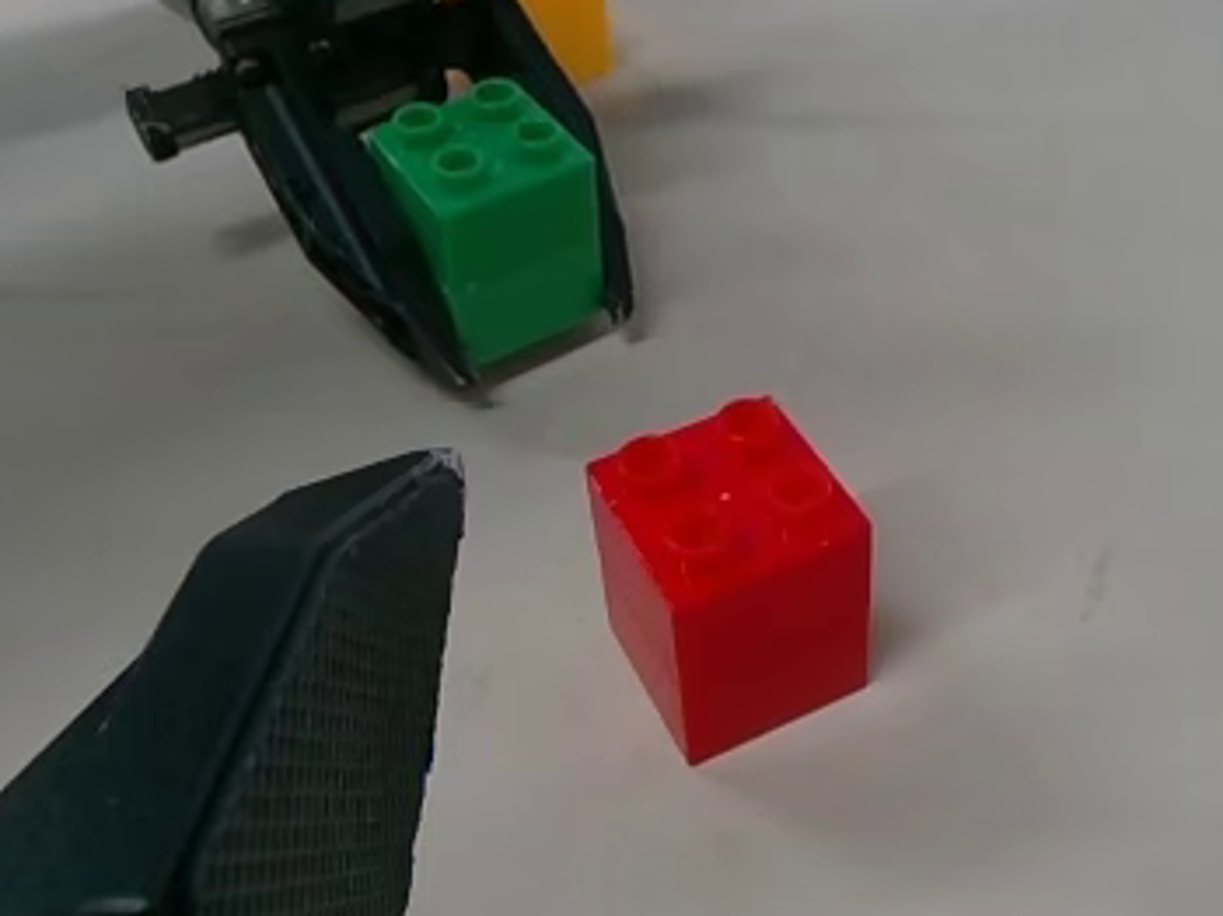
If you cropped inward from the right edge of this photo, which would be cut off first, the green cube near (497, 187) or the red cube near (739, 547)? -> the red cube
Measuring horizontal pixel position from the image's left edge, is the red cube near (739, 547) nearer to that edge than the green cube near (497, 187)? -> no
